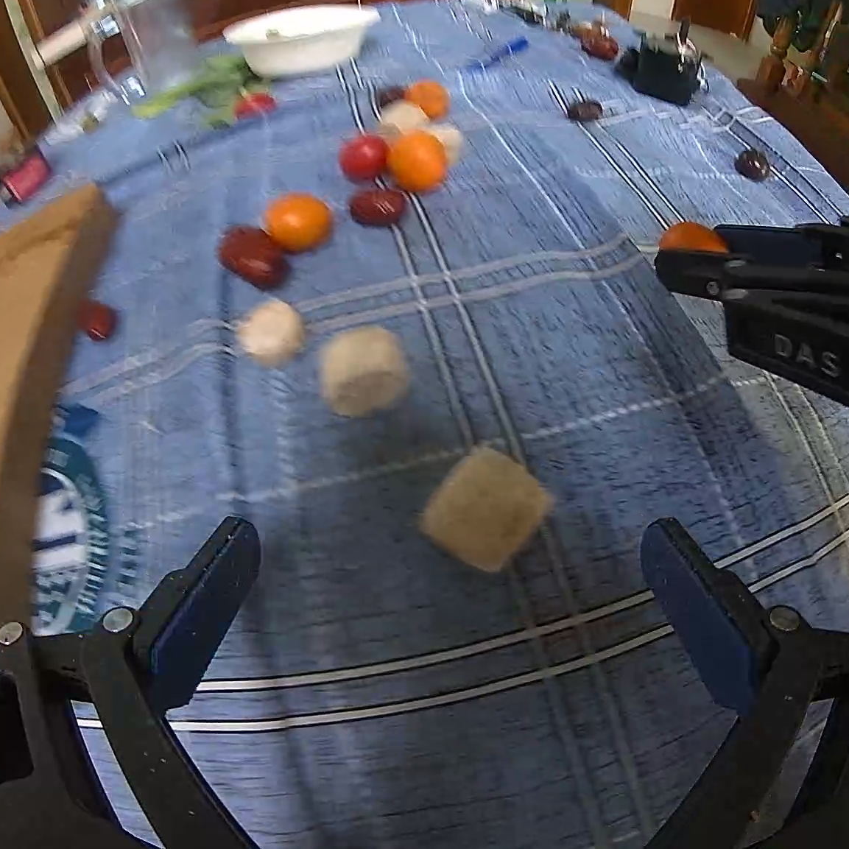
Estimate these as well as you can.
Scanning this photo from top to bottom, which of the pale tan cylindrical chunk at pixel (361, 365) or the red tomato at pixel (361, 155) do you reach last?
Options: the red tomato | the pale tan cylindrical chunk
the pale tan cylindrical chunk
For a loop over y counting up from 0 in top-left-origin pixel coordinates, which is reached first, the pale tan cylindrical chunk or the red tomato at pixel (361, 155)?
Options: the red tomato | the pale tan cylindrical chunk
the red tomato
Flicking between left and right images of a stereo camera here, which would appear to jump more: the red tomato at pixel (361, 155) or the pale tan cylindrical chunk?
Options: the pale tan cylindrical chunk | the red tomato
the pale tan cylindrical chunk
